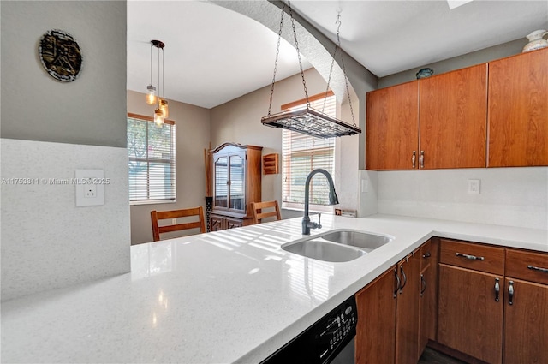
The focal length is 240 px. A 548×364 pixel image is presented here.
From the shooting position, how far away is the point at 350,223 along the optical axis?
191cm

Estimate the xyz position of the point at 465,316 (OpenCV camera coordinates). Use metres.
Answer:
(1.26, 0.89, 1.57)

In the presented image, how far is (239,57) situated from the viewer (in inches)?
101

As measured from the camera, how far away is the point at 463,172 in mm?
2008

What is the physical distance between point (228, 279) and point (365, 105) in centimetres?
207

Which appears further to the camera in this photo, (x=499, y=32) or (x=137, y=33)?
(x=137, y=33)

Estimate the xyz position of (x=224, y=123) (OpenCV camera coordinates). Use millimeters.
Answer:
(-859, -1016, 4152)

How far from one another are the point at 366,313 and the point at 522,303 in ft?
3.90

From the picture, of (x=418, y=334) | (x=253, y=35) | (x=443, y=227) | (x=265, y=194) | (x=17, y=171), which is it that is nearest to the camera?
(x=17, y=171)

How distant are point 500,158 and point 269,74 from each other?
7.96 ft

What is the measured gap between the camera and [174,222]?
12.9 ft

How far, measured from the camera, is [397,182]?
2.38 m

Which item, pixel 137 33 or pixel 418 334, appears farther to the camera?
pixel 137 33

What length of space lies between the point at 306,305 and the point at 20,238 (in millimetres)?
834

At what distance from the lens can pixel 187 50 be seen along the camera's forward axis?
7.98 feet

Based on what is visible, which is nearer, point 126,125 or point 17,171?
point 17,171

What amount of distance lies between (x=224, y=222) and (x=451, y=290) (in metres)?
2.70

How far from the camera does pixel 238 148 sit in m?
3.39

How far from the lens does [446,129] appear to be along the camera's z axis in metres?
1.84

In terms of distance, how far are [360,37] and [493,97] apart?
1011mm

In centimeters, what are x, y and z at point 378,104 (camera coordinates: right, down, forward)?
(96, -72, 220)

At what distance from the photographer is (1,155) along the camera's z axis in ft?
2.12

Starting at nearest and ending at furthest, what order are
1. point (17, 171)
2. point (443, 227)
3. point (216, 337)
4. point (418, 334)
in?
point (216, 337) < point (17, 171) < point (418, 334) < point (443, 227)
